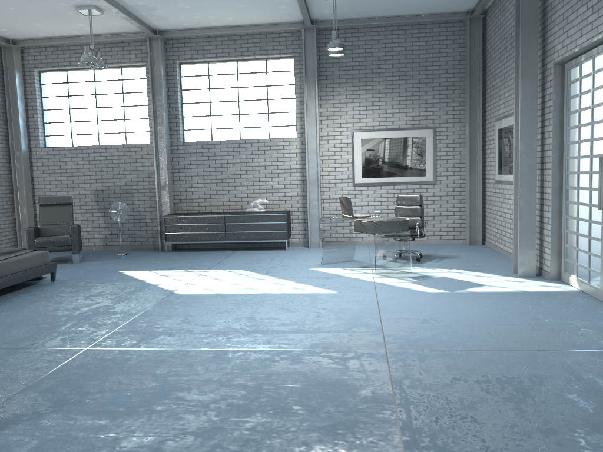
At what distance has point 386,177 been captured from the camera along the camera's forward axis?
9.46 m

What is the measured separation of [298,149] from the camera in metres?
9.59

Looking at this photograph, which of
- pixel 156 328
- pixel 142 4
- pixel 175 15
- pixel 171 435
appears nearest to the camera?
pixel 171 435

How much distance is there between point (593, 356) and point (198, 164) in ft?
25.0

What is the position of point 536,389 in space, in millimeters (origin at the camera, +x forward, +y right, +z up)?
(3105, 1395, -975)

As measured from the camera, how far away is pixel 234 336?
4342 millimetres

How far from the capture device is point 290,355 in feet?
12.6

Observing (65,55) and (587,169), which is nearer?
(587,169)

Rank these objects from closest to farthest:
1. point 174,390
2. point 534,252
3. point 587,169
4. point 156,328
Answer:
1. point 174,390
2. point 156,328
3. point 587,169
4. point 534,252

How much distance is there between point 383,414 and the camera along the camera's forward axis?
2848 millimetres

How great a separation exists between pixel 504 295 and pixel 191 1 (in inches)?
241

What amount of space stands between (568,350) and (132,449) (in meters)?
3.00

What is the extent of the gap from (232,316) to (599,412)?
314 centimetres

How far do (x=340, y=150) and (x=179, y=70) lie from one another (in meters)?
3.39

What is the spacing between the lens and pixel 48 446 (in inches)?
103

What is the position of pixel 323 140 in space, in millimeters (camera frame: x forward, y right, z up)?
(9530, 403, 1553)

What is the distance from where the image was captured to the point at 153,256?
9.02 m

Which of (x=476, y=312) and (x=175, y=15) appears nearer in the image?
(x=476, y=312)

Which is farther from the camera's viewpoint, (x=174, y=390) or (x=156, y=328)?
(x=156, y=328)

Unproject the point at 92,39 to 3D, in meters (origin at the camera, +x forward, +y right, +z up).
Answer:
(8.15, -3.26, 2.91)

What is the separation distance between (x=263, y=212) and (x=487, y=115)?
4211mm

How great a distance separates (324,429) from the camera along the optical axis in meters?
2.70

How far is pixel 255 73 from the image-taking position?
972cm
